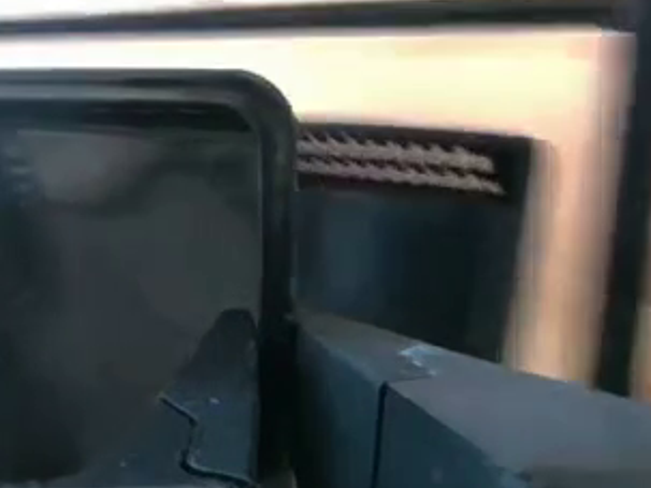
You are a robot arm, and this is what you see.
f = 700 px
Tell me if pixel (319, 458) is farther away than pixel (351, 181).
A. Yes B. No
=> B. No
depth of pixel (641, 168)
A. 517 mm B. 269 mm C. 994 mm D. 140 mm
=> B. 269 mm
Length of the straight line joining pixel (525, 302) and pixel (385, 310)?
A. 27 mm B. 49 mm
=> B. 49 mm
